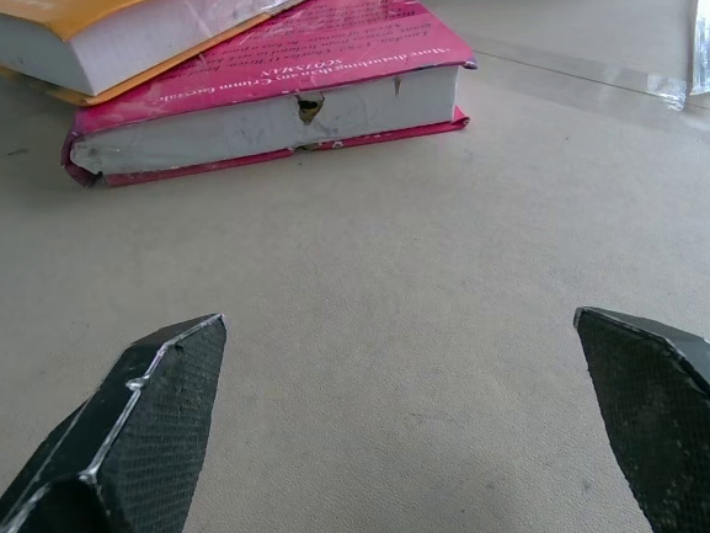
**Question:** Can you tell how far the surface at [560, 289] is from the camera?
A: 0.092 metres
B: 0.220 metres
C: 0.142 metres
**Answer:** C

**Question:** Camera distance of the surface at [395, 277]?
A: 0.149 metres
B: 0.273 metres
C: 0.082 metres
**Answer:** A

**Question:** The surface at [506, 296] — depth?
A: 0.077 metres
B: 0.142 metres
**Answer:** B

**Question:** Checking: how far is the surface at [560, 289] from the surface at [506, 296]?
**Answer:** 0.016 metres

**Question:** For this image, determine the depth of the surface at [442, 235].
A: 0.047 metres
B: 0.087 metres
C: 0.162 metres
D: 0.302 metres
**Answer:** C

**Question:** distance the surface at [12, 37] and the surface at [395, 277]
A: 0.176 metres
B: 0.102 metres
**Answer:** A

